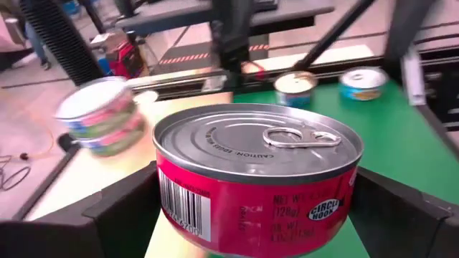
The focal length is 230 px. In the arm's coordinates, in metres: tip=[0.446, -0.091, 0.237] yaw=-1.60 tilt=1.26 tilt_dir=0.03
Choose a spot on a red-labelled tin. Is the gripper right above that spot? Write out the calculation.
Red-labelled tin: pixel (258, 183)
Spot straight below the gripper: (252, 171)
Offset right in the image ~ 0.003 m
Offset up in the image ~ -0.032 m
Image right, in the arm's axes = (cos(yaw), sin(yaw)) = (cos(-1.60), sin(-1.60)) = (-0.029, -1.000)
Image up, in the arm's axes = (-sin(yaw), cos(yaw)) = (1.000, -0.029)
Move = offset right * image right + offset up * image up = 0.003 * (-0.029, -1.000) + (-0.032) * (1.000, -0.029) = (-0.032, -0.002) m
Goal = tip + move = (0.446, -0.091) + (-0.032, -0.002) = (0.414, -0.093) m
Length of the move = sqrt((-0.032)**2 + (-0.002)**2) = 0.032 m
Lined up (within 0.02 m)? 0.032 >= 0.02, so no
